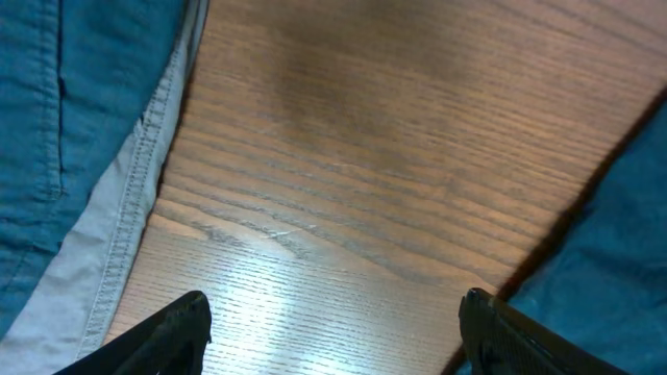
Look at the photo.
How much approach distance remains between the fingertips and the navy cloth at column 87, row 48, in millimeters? 111 millimeters
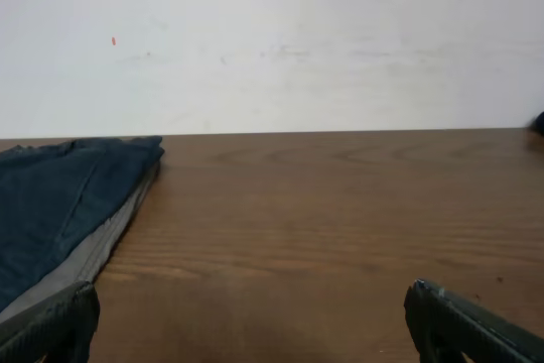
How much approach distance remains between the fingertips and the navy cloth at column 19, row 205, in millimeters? 216 millimeters
